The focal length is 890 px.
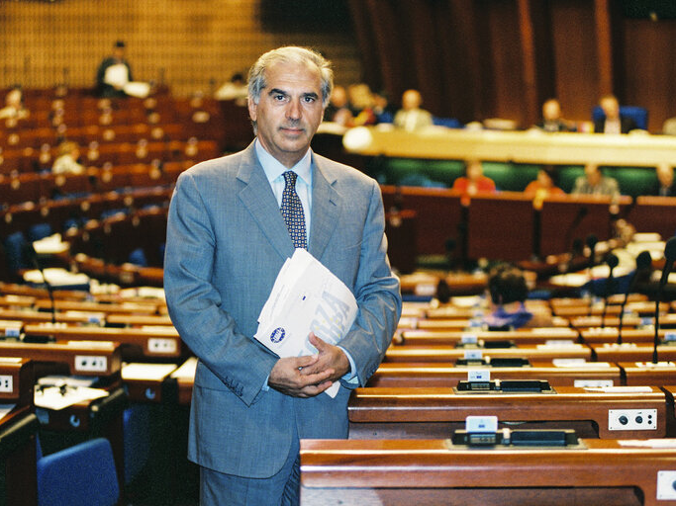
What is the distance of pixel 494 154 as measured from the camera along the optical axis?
9230 mm

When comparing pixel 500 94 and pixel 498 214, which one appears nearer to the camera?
pixel 498 214

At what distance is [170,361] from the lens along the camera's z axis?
324 cm

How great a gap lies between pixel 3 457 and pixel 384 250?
1051mm

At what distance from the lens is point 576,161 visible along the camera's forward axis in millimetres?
8792

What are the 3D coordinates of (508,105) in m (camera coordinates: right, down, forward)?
(2.28, -1.98, 11.92)

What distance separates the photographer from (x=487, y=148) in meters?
9.25

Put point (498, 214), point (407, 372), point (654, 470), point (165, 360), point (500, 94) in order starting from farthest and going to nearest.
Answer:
1. point (500, 94)
2. point (498, 214)
3. point (165, 360)
4. point (407, 372)
5. point (654, 470)

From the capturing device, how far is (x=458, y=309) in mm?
4065

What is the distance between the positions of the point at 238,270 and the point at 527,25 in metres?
9.80

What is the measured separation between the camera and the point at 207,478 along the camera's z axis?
71.2 inches

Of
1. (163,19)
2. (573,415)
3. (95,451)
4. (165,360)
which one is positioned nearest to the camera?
(573,415)

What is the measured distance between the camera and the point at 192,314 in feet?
5.58

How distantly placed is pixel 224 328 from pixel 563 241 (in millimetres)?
6472

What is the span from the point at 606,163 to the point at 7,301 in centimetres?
635

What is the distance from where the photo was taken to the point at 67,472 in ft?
7.91

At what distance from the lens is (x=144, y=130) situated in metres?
10.8

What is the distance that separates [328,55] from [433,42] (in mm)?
2234

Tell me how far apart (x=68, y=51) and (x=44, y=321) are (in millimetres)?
11940

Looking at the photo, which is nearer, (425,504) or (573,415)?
(425,504)

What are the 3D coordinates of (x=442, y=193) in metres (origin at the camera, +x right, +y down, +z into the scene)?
(0.98, -0.56, 8.32)

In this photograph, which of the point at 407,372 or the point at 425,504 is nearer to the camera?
the point at 425,504

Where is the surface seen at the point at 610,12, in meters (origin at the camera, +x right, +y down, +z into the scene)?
(3.14, -2.78, 10.28)
